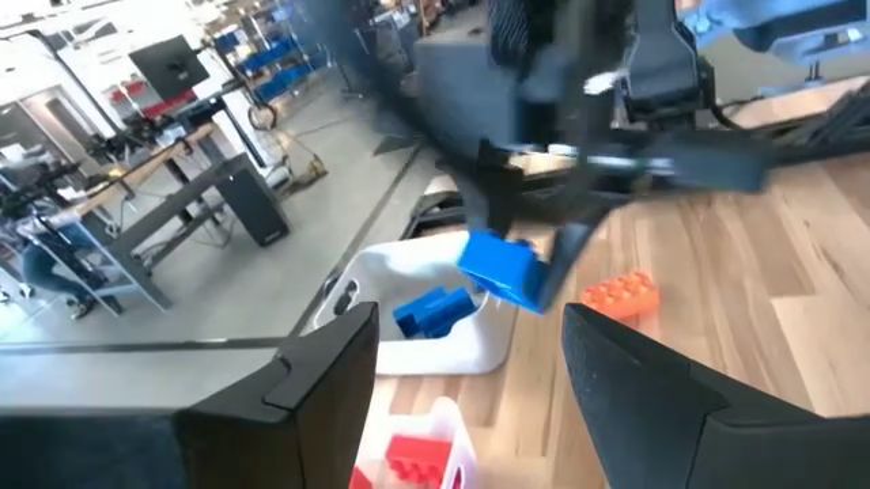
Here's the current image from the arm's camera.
Would swinging the camera left bring the orange block at pixel 623,298 closer to the middle of the image?

No.

If the gripper visits the orange block at pixel 623,298 and then comes home, is the outward part of the trip rightward as seen from the wrist camera?

Yes.

